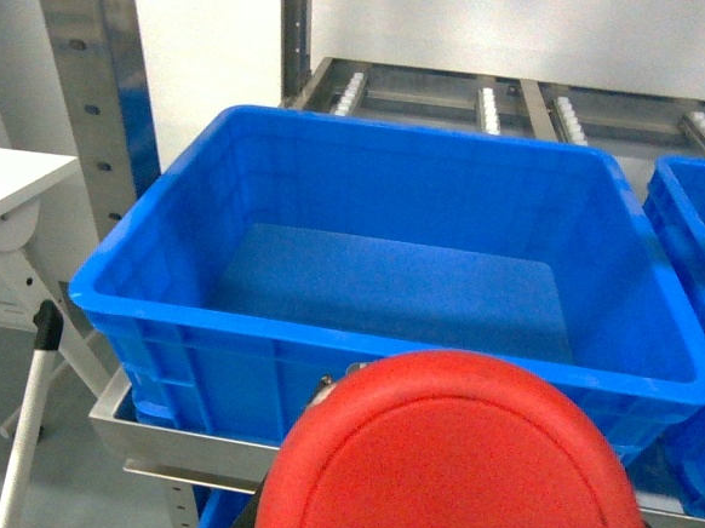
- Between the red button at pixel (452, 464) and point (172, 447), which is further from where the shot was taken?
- Point (172, 447)
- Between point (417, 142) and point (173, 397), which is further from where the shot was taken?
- Point (417, 142)
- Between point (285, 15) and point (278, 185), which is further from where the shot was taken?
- Point (285, 15)
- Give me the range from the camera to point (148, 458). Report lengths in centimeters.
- 44.4 centimeters
